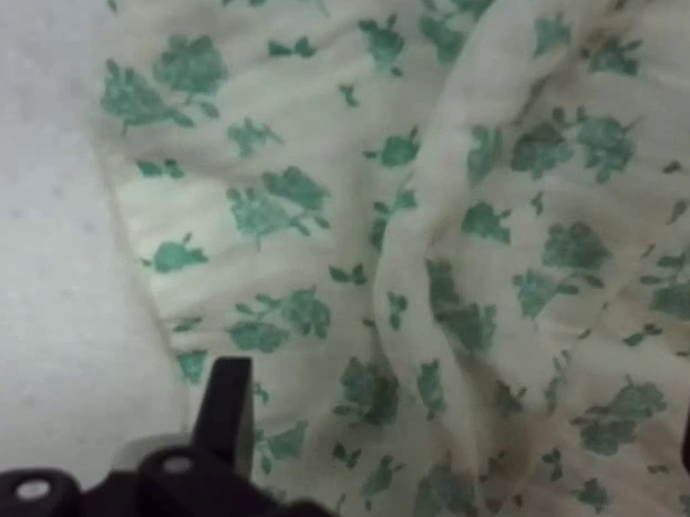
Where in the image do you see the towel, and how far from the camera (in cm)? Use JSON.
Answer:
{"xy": [518, 188], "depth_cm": 18.4}

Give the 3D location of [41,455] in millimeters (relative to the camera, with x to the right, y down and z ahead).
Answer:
(-85, 55, 222)

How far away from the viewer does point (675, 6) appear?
0.162 m

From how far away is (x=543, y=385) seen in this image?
0.199 meters

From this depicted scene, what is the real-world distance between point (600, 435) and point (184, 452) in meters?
0.144

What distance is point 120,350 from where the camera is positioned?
20.8 centimetres

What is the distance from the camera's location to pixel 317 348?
20.9 cm

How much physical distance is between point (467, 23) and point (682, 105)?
0.156ft

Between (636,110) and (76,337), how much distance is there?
14.3cm

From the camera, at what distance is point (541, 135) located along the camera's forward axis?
177 mm

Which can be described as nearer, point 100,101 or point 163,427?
point 100,101

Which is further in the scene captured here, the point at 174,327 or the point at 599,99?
the point at 174,327

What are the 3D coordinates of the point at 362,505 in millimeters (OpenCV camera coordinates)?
(5, 72, 232)

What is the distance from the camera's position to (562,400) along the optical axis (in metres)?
0.219

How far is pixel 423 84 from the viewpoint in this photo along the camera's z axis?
18.0 centimetres

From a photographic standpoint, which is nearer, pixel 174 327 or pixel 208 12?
pixel 208 12

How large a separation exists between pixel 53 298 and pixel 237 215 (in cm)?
5.4

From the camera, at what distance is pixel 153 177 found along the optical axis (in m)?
0.184
